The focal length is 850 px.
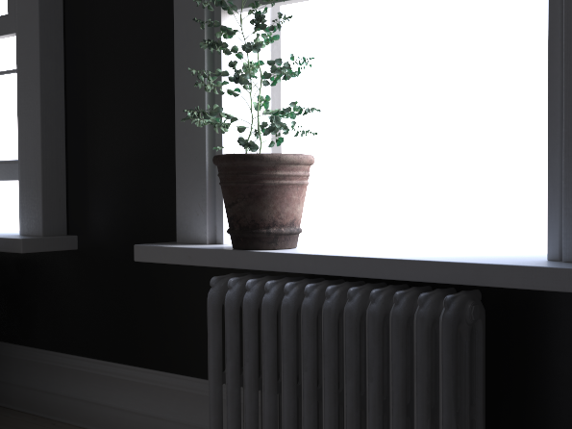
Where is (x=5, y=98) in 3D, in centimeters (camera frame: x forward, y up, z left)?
(452, 59, 144)

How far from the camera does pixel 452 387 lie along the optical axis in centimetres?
243

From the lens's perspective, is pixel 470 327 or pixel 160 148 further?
pixel 160 148

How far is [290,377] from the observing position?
2.83m

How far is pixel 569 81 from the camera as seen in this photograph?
241 cm

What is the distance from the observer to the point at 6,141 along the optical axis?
14.8 ft

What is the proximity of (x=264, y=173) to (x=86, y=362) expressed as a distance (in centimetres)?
169

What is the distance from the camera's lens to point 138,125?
12.7 feet

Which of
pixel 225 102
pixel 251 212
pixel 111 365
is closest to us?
pixel 251 212

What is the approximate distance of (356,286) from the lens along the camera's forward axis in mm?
2808

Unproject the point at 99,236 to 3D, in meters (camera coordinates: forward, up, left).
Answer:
(4.09, -0.10, 0.87)

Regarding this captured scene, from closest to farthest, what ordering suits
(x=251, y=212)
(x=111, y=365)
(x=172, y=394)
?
(x=251, y=212)
(x=172, y=394)
(x=111, y=365)

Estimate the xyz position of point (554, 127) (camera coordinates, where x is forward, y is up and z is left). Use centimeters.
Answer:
(247, 26, -79)

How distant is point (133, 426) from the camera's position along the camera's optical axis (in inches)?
153

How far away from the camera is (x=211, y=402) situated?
10.0 feet

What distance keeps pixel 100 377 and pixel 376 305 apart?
1.93m

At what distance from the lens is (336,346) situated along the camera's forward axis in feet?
8.94

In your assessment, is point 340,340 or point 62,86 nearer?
point 340,340

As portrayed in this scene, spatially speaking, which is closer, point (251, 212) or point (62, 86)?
point (251, 212)

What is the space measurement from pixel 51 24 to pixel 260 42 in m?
1.62

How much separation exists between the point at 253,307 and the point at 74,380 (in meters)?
1.63

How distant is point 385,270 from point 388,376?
1.10 feet

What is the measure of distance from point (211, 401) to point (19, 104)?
6.43ft
